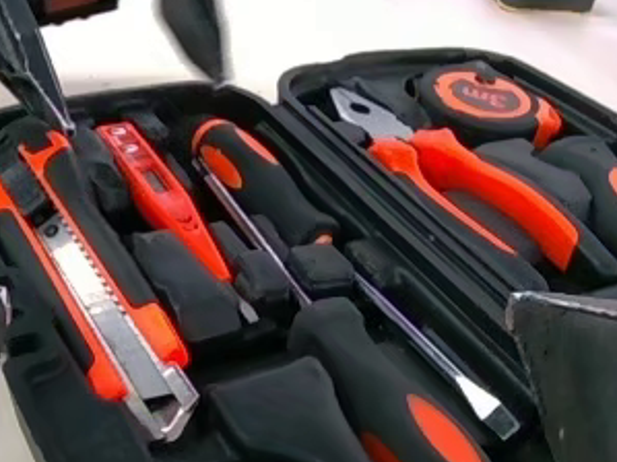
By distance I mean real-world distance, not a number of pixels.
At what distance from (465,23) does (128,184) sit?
33.2cm

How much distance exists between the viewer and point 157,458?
0.201 m

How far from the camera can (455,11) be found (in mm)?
576

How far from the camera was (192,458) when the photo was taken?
7.97 inches

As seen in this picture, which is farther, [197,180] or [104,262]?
[197,180]

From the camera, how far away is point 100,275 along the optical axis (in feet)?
0.796

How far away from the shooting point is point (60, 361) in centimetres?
21.5

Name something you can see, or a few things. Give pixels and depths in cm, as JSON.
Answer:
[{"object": "orange-and-black screwdriver", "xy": [403, 403], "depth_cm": 22.0}, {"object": "slim tester screwdriver", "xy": [151, 180], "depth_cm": 29.8}, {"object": "utility knife", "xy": [89, 285], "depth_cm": 24.0}]

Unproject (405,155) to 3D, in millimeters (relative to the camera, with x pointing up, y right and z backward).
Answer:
(30, 37, -330)

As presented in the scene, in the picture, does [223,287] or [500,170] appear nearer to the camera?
[223,287]

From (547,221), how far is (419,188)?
47 millimetres

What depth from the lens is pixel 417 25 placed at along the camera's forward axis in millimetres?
543

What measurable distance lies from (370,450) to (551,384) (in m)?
0.123

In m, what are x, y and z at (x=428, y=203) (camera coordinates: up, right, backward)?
(0.010, 0.042, -0.301)

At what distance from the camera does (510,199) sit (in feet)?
1.048

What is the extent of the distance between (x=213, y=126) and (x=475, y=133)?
0.116 metres

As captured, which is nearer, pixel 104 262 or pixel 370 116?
pixel 104 262

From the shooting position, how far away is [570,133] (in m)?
0.390
